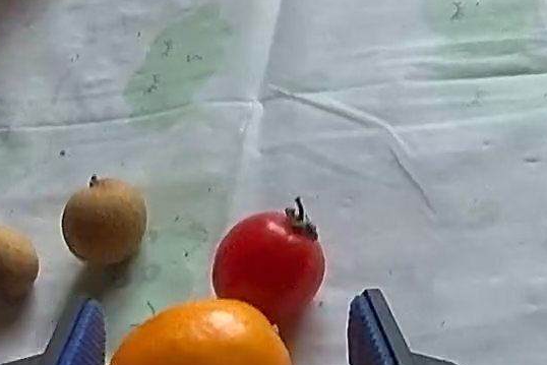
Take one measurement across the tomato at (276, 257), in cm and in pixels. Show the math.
True size ~ 2.7 cm
Edge pixels: (228, 231), (321, 283)
Apparent size = sqrt((321 - 228)**2 + (283 - 231)**2) = 107 px
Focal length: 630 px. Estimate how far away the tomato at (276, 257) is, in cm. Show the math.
Distance = focal length * true size / apparent size = 630 * 2.7 / 107 = 15.9 cm
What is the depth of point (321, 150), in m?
0.198
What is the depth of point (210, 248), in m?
0.189
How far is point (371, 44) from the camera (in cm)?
22.3
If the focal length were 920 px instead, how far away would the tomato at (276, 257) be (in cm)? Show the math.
Distance = focal length * true size / apparent size = 920 * 2.7 / 107 = 23.2 cm
